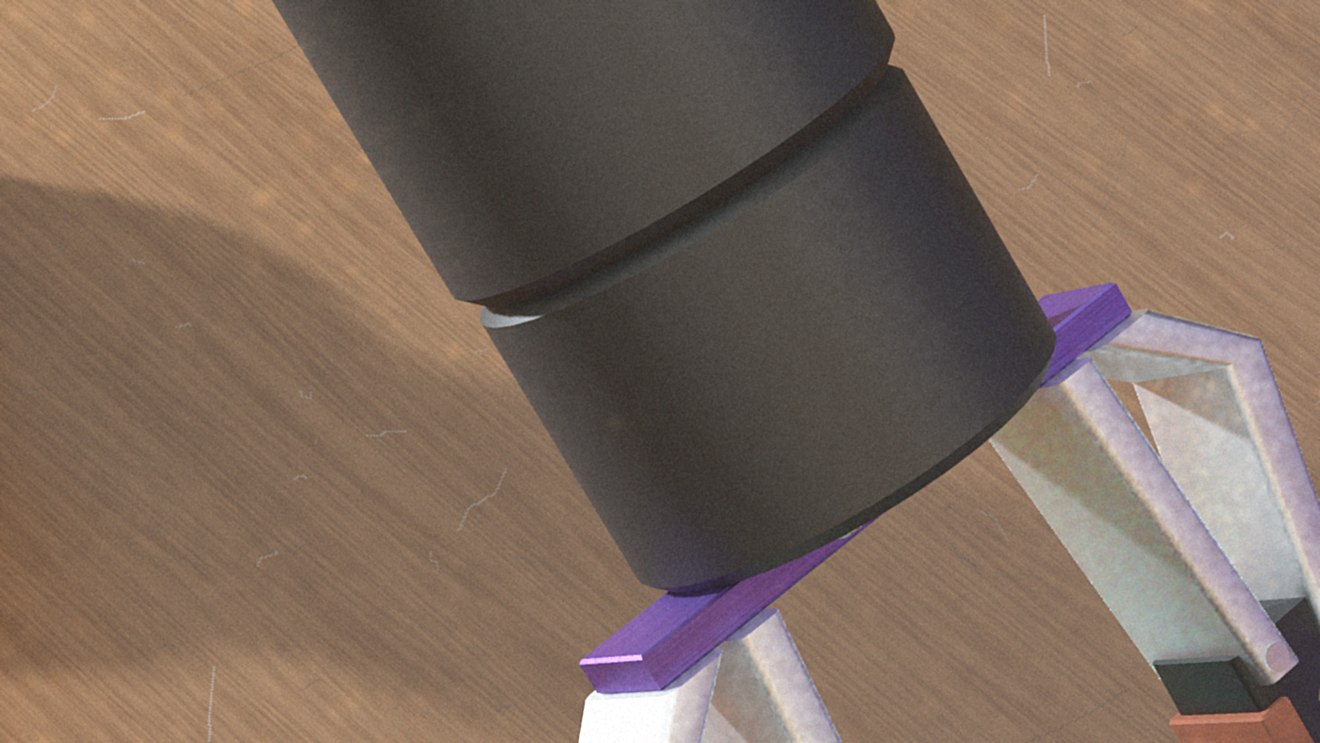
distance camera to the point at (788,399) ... 59.3 cm
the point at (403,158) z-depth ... 59.9 cm
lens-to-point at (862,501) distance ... 59.6 cm
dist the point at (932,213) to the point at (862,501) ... 4.2 cm
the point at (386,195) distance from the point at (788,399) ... 51.3 cm
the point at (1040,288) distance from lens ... 107.3 cm
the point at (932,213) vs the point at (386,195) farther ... the point at (386,195)
